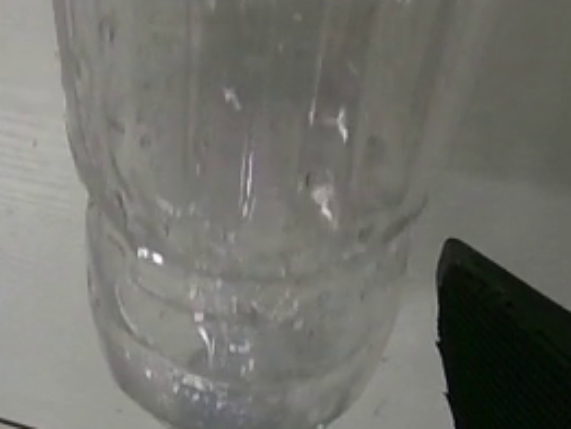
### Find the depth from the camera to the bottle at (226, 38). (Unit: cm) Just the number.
16.8

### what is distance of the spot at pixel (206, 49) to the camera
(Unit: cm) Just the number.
17.2

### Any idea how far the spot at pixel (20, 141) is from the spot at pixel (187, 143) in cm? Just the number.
5.4

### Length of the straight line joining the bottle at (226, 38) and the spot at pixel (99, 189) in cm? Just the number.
7.2

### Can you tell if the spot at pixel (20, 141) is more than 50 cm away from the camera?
no

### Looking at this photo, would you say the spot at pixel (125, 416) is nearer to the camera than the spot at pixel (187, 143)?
no

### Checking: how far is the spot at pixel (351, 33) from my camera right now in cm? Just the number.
16.2

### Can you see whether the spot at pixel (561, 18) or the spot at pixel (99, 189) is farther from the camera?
spot at pixel (99, 189)

